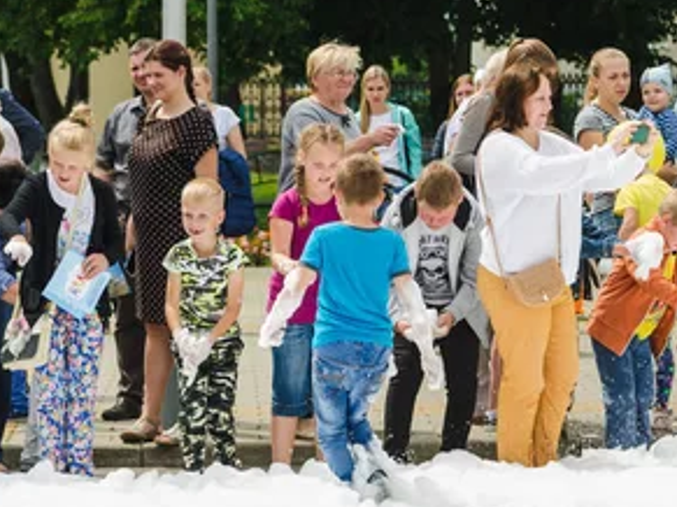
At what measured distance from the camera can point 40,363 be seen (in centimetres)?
1177

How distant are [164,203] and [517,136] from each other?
1975 mm

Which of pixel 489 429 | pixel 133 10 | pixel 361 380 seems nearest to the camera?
pixel 361 380

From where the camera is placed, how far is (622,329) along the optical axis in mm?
12042

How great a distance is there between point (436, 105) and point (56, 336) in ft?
124

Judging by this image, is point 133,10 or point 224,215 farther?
point 133,10

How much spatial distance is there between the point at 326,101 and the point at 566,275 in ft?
7.26

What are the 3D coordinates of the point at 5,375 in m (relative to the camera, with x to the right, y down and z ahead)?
(-1.61, 0.59, 12.30)

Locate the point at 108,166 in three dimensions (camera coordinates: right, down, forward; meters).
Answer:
(-1.29, -0.49, 14.17)

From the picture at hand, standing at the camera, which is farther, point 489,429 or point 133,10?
point 133,10

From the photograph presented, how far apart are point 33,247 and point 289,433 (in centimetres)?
150

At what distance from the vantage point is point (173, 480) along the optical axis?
11414mm

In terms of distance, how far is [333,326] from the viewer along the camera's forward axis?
10.9m

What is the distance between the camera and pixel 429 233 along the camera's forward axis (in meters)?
12.0

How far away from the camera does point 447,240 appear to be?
1198 cm

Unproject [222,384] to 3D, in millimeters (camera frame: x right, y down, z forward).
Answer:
(-540, 611, 11758)

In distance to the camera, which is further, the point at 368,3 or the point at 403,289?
the point at 368,3

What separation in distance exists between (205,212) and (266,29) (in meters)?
31.4

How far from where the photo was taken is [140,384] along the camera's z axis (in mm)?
14177

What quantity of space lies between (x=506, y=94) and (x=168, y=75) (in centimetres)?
184

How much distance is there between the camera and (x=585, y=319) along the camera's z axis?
19665 millimetres

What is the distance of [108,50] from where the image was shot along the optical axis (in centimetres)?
4312

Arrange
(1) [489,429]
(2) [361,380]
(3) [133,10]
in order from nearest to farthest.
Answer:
(2) [361,380] → (1) [489,429] → (3) [133,10]
